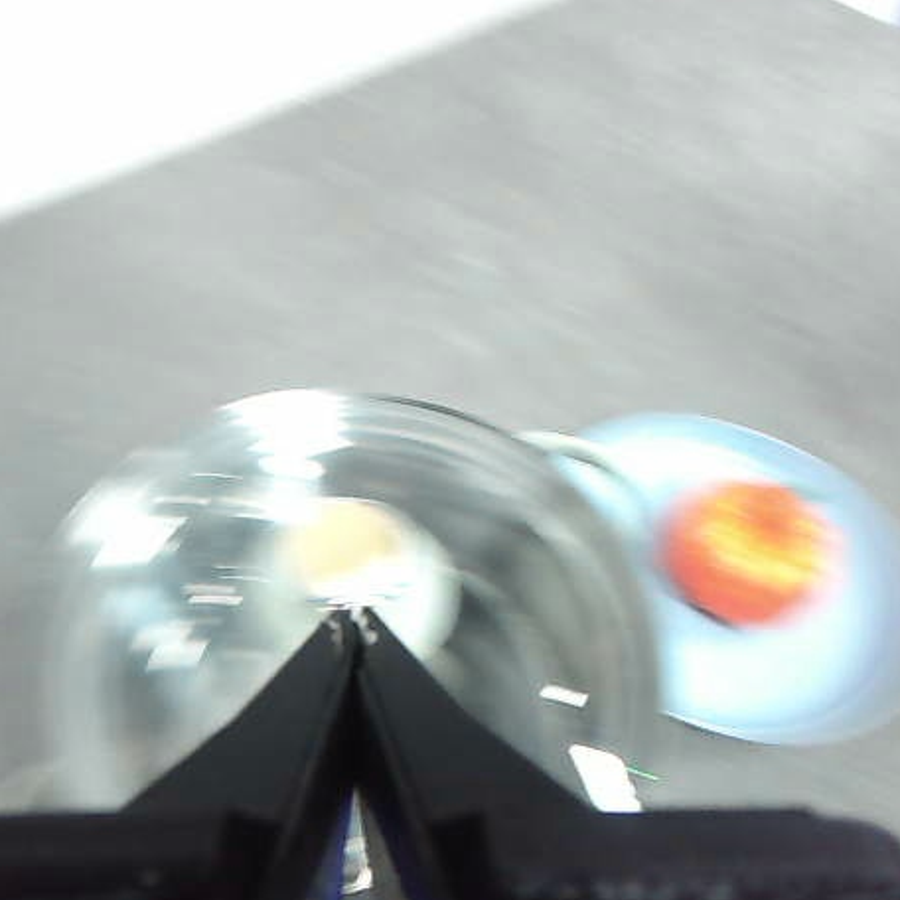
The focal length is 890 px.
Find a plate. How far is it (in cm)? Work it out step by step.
Pixel: (871, 636)
Edge pixels: (675, 415), (843, 740)
Span in pixels = sqrt((843 - 675)**2 + (740 - 415)**2) = 366 px
Physical span ~ 21.2 cm
Distance = focal length * physical span / span in pixels = 890 * 21.2 / 366 = 51.6 cm
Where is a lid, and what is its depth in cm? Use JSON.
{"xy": [202, 577], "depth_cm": 39.6}
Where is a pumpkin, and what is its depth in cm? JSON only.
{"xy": [750, 545], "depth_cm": 46.1}
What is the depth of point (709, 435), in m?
0.561
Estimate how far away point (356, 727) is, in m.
0.111
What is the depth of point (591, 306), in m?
0.661
